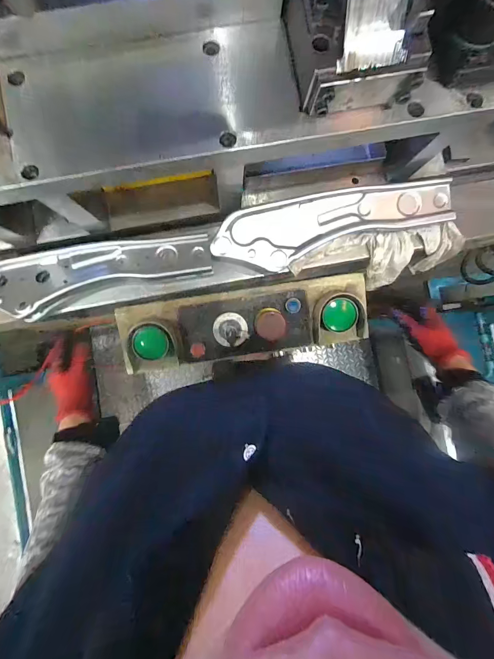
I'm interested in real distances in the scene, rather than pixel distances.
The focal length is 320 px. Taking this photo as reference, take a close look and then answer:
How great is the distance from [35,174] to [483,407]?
64.1 centimetres

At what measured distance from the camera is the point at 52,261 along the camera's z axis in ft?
1.902

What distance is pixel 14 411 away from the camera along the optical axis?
95.1 centimetres

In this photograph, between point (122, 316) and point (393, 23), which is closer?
point (393, 23)

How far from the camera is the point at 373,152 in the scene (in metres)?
0.574

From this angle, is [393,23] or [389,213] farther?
[389,213]

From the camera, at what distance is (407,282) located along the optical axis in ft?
3.531

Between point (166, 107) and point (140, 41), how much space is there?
0.077 meters

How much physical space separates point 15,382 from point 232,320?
0.806 metres

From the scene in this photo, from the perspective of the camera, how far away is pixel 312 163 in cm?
58.0

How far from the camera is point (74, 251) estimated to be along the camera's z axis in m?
0.586

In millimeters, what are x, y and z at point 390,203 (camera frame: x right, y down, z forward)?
(260, -230, 567)

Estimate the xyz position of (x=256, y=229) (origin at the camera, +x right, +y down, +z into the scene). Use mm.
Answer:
(15, -175, 541)

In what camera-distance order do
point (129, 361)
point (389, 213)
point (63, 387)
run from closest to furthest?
point (63, 387), point (389, 213), point (129, 361)

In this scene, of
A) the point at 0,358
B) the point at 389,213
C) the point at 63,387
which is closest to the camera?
the point at 63,387

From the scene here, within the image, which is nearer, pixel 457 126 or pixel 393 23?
pixel 393 23

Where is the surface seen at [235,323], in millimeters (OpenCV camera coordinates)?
(-24, -15, 643)

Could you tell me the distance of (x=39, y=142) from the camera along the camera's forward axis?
15.84 inches

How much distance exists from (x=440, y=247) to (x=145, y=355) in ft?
2.056

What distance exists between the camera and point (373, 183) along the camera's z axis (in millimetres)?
589

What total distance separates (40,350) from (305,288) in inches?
35.97

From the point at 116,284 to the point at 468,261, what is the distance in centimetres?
92.3

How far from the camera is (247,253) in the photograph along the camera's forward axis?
54.6cm
